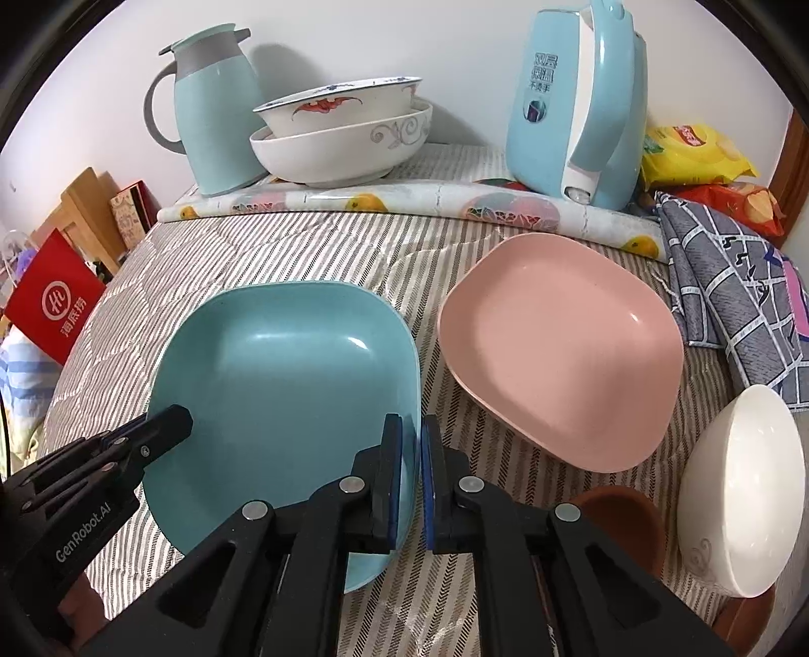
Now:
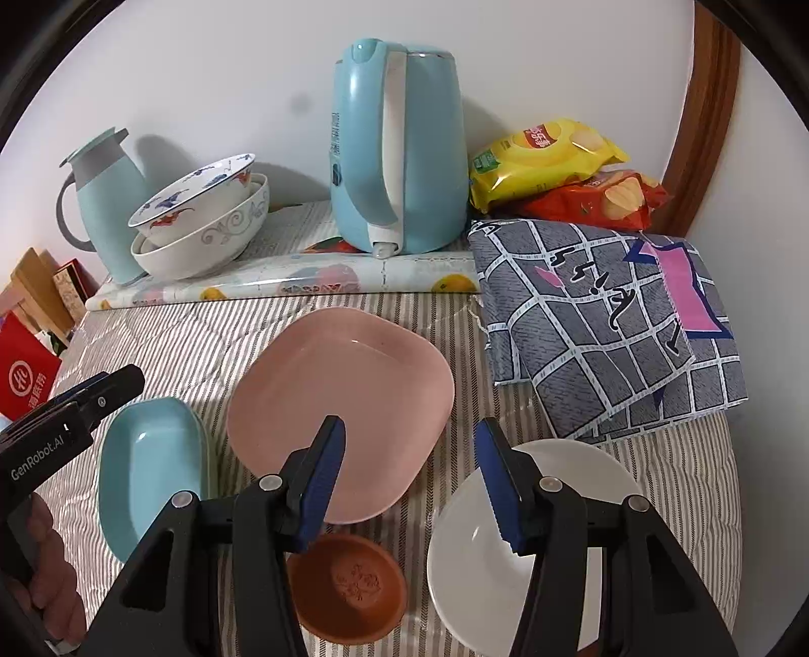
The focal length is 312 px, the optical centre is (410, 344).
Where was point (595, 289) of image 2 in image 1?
[749, 277]
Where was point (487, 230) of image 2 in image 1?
[678, 202]
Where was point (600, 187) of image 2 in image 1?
[741, 193]
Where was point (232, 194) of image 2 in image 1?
[402, 102]
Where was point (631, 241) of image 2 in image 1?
[767, 244]
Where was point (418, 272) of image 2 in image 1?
[615, 225]
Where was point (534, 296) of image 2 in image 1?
[730, 266]
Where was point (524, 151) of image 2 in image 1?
[679, 144]
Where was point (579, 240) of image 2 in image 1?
[738, 232]
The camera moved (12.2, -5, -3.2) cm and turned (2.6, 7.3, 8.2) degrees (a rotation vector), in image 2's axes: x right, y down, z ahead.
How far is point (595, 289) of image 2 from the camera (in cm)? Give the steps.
Match in image 1: (749, 277)
Lens distortion: too large to triangulate
Estimated depth ≈ 21.5 cm
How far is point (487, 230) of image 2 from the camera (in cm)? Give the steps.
Match in image 1: (678, 202)
Lens distortion: too large to triangulate
Estimated depth ≈ 23.1 cm
